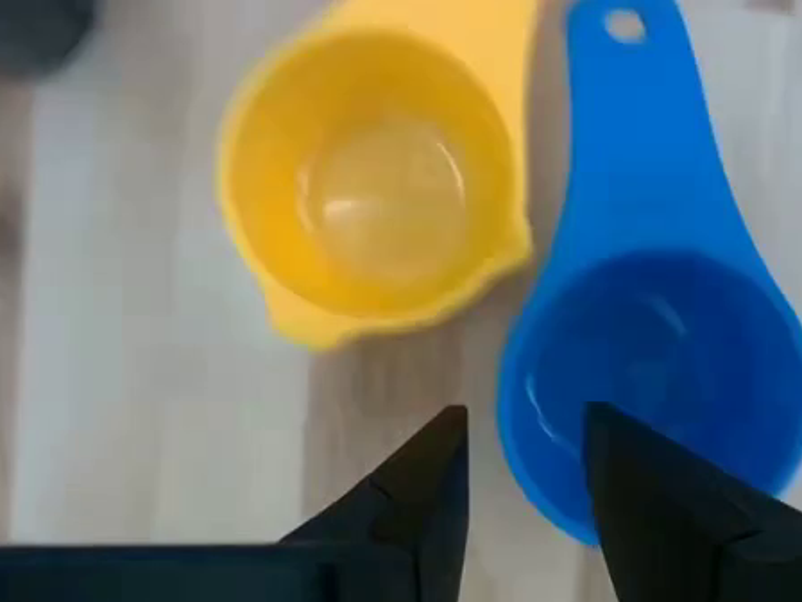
If the light blue cup near (657, 330) and the yellow plastic measuring cup near (371, 154) swapped places, on which side of the yellow plastic measuring cup near (371, 154) would the light blue cup near (657, 330) then be in the image, right or left?
Answer: left
Does a tool sliding straight from the yellow plastic measuring cup near (371, 154) to the light blue cup near (657, 330) move toward the image's left edge?
Answer: no
